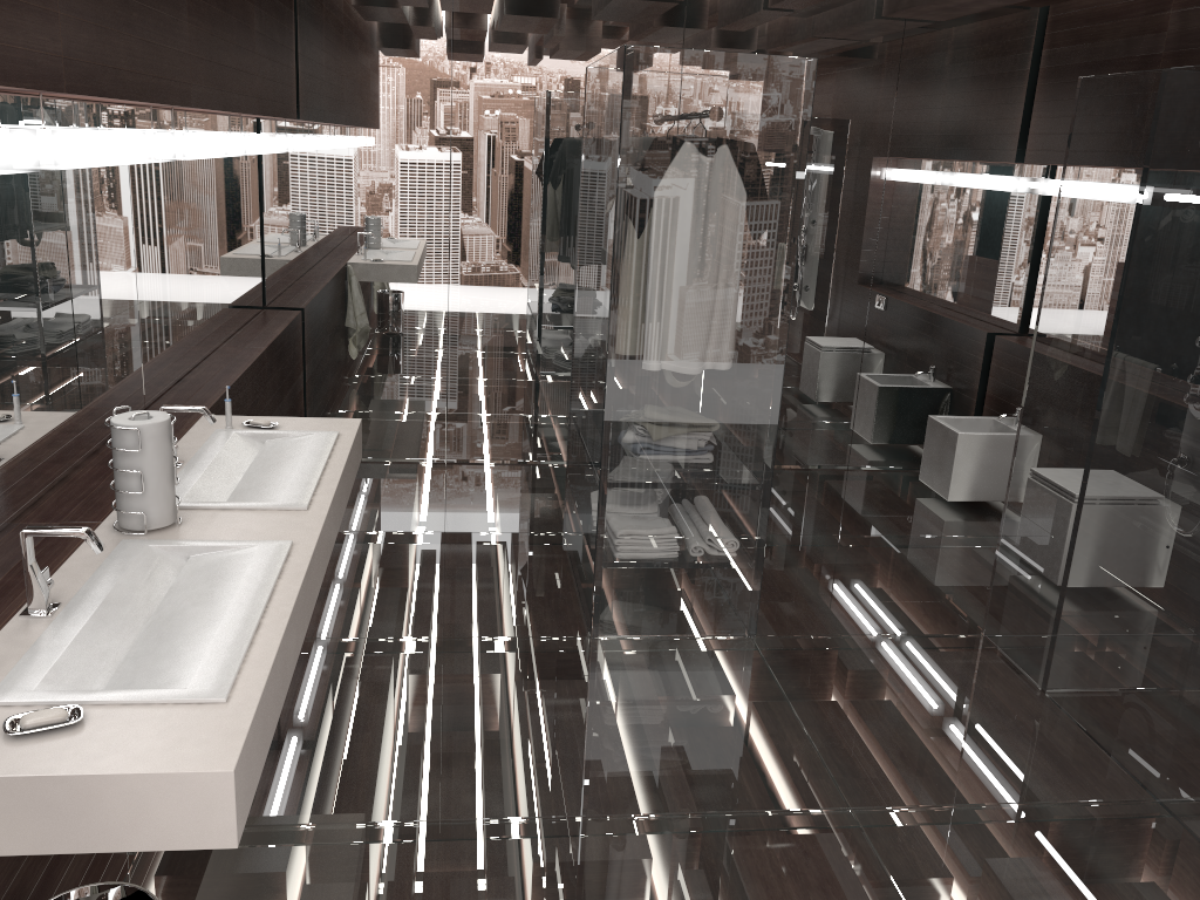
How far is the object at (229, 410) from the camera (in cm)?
311.5
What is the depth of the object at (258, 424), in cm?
317.2
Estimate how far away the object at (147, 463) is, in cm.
232.0
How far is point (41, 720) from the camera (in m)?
1.545
